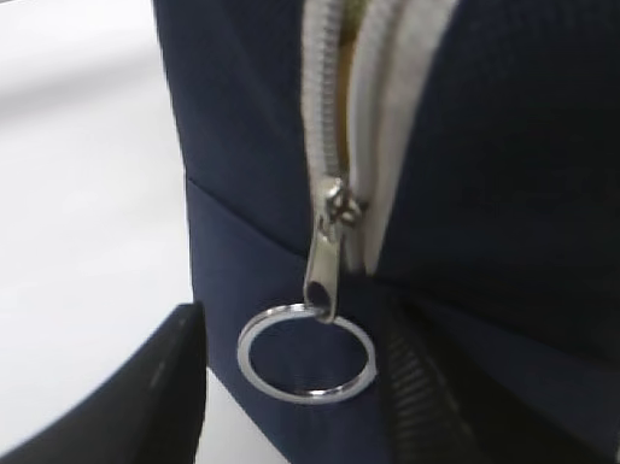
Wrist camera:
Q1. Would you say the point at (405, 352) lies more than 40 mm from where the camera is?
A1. yes

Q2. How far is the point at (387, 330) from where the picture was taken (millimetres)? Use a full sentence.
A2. The range from the camera to the point at (387, 330) is 111 mm.

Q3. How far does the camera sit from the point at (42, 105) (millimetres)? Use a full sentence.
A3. Seen from the camera, the point at (42, 105) lies at a depth of 414 mm.

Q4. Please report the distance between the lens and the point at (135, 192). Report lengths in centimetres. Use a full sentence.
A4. From the viewpoint of this photo, the point at (135, 192) is 32.1 cm away.

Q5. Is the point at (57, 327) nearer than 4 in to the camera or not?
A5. no

